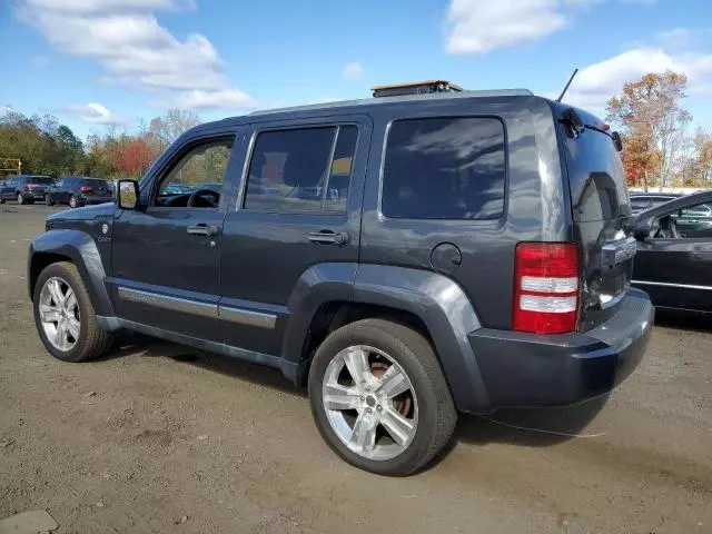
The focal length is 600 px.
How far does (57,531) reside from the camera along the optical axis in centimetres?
268

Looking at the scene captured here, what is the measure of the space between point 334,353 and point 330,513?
2.73 feet

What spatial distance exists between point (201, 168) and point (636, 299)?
10.1 feet

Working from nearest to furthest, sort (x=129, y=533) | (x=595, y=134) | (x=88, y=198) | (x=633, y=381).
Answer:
(x=129, y=533)
(x=595, y=134)
(x=633, y=381)
(x=88, y=198)

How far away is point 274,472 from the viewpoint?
3.25 metres

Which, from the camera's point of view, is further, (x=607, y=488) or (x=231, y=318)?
(x=231, y=318)

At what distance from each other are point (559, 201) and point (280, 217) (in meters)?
1.61

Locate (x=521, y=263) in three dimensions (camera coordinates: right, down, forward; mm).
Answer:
(759, -18, 2768)

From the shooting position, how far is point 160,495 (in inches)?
118

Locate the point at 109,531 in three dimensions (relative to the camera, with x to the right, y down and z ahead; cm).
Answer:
(-110, 118, 269)

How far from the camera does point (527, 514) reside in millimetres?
2854

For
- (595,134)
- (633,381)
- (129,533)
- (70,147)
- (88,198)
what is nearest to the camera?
(129,533)

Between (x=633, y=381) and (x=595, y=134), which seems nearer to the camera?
(x=595, y=134)

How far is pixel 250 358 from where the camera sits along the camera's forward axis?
3.82m

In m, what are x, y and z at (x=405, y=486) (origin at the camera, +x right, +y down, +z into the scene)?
(0.26, 1.13, 3.11)

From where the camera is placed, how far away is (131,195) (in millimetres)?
4527

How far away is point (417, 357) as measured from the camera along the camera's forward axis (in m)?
3.02

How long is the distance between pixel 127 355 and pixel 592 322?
13.0 ft

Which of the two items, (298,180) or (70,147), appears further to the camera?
(70,147)

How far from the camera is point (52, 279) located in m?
5.07

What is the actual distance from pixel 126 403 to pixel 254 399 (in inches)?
34.6

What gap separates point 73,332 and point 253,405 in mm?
1858

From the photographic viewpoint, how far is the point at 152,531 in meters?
2.70
